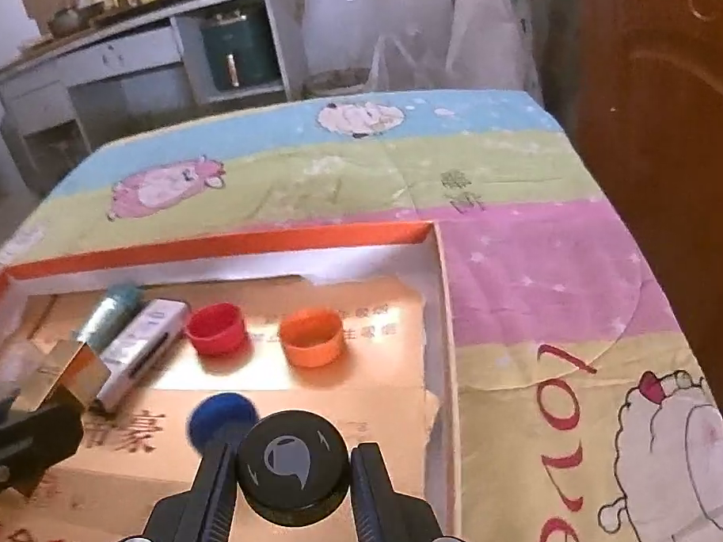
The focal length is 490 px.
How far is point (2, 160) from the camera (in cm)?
232.1
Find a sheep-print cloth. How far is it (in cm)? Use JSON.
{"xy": [598, 450], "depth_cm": 16.8}
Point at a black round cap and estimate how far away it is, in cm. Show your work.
Location: (294, 460)
Edges: (293, 410), (293, 525)
Apparent size = 525 - 410 = 115 px
Actual size ≈ 3.0 cm
Depth = focal length × actual size / apparent size = 490 × 3.0 / 115 = 12.8 cm
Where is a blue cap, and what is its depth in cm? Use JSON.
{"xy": [215, 410], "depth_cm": 19.8}
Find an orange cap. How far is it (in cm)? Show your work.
Location: (312, 339)
Edges: (281, 342), (343, 333)
Apparent size = √((343 - 281)² + (342 - 333)²) = 63 px
Actual size ≈ 2.9 cm
Depth = focal length × actual size / apparent size = 490 × 2.9 / 63 = 22.6 cm
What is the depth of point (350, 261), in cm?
26.1
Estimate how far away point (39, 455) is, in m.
0.134
